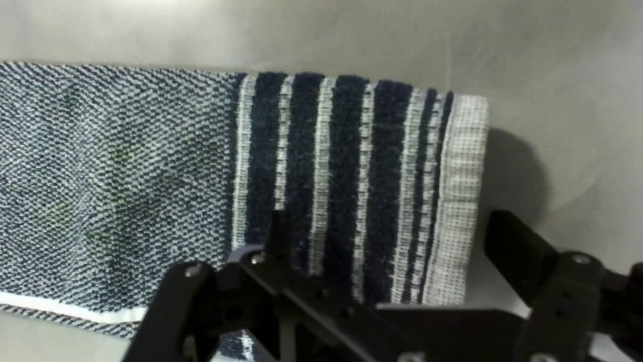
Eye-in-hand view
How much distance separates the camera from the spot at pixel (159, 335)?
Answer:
~3.3 in
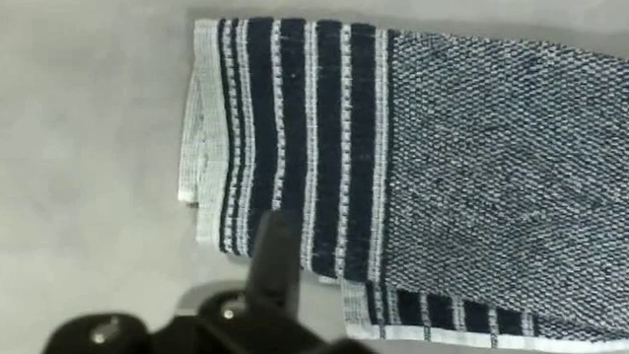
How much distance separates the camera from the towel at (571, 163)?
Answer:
~15.6 in
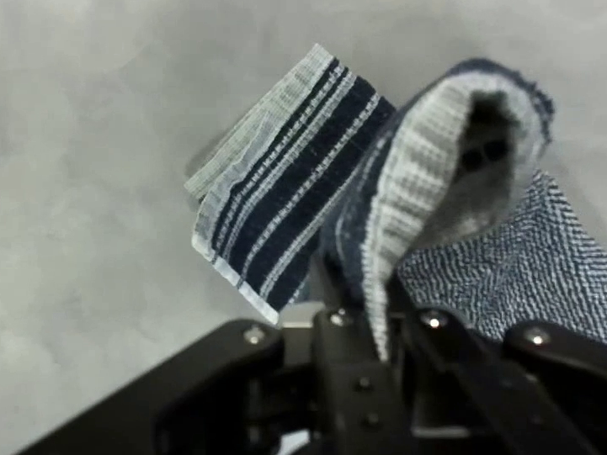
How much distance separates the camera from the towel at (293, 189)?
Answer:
~15.7 in
